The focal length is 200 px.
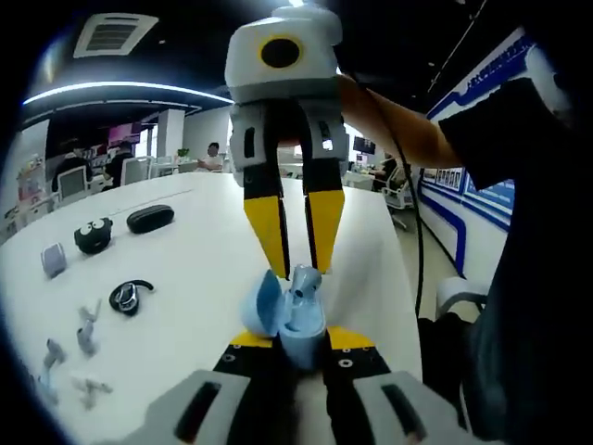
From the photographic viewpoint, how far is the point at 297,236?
0.904ft

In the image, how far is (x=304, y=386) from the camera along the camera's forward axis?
85mm

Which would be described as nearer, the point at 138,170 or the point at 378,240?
the point at 378,240

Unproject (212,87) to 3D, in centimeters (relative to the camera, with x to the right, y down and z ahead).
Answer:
(-216.9, -358.5, 343.0)

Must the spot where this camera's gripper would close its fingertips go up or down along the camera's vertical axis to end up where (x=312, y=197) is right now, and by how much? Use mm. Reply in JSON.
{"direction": "up", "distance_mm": 71}

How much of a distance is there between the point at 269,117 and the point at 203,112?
689.9 centimetres

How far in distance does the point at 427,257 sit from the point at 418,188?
7.394 feet

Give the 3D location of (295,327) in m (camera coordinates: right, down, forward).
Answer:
(-0.003, 0.043, 0.083)

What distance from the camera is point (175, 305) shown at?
12.6cm

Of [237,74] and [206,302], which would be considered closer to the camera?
[237,74]

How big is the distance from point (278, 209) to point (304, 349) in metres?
0.073

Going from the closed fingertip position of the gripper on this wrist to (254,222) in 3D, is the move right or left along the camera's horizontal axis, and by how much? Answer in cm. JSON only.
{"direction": "left", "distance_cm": 2.3}

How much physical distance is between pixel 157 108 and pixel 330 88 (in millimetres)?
6834

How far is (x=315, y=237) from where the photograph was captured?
0.345ft

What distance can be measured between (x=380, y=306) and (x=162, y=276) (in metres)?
0.207

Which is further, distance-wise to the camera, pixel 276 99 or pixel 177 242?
pixel 177 242

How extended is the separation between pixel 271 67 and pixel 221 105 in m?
6.527

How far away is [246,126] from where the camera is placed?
11.8 centimetres

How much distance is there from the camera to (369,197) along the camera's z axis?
0.628 meters

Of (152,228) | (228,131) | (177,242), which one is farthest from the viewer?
(228,131)

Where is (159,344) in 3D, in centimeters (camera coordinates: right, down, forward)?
(-9.4, 7.4, 8.9)

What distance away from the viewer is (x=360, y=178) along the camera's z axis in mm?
2145

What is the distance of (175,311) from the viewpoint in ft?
0.397

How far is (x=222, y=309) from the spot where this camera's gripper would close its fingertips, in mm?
59

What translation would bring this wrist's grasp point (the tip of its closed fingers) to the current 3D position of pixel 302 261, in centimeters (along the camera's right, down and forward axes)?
(0.4, -2.0, 9.0)

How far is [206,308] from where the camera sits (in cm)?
13.1

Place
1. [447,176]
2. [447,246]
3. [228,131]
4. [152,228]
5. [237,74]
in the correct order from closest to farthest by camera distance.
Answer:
[237,74] < [152,228] < [447,246] < [447,176] < [228,131]
